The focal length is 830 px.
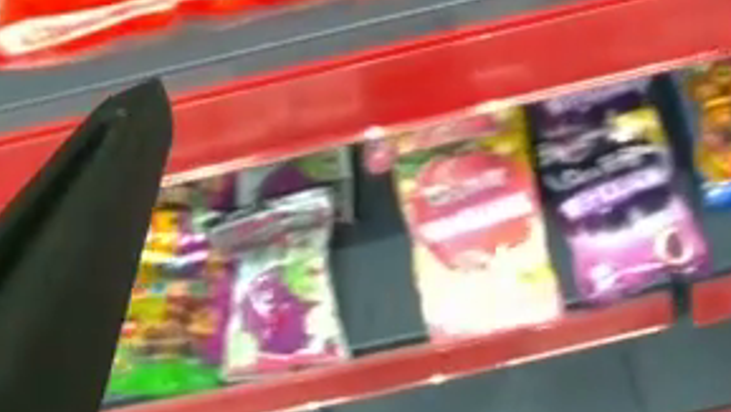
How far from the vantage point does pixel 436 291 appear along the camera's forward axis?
69.0 cm

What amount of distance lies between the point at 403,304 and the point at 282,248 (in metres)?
0.111

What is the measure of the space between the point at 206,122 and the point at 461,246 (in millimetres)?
385

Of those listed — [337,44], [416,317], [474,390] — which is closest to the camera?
[337,44]

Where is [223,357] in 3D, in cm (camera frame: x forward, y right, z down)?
(70.5, -11.3, 12.4)

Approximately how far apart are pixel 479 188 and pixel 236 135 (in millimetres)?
379

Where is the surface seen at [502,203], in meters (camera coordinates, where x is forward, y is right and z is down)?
(0.684, 0.114, -0.001)

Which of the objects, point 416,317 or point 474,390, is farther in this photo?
point 474,390

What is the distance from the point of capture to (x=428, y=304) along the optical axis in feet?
2.265

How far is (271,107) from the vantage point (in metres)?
0.332

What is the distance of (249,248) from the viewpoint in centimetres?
71.5

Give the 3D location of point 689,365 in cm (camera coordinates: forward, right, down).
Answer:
(100.6, 39.7, 19.6)

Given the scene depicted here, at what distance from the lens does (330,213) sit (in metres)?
0.711

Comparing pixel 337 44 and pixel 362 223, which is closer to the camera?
pixel 337 44

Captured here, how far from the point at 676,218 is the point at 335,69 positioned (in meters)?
0.438

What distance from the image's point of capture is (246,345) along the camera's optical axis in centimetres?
70.1

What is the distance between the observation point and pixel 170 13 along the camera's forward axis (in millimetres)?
333

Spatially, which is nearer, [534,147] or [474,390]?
[534,147]

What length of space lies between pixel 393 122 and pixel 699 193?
430 mm

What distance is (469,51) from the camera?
321mm

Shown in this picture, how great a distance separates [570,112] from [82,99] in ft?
1.597

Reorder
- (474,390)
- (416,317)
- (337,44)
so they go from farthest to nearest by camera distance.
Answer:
(474,390) → (416,317) → (337,44)

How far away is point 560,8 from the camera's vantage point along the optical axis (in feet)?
1.035
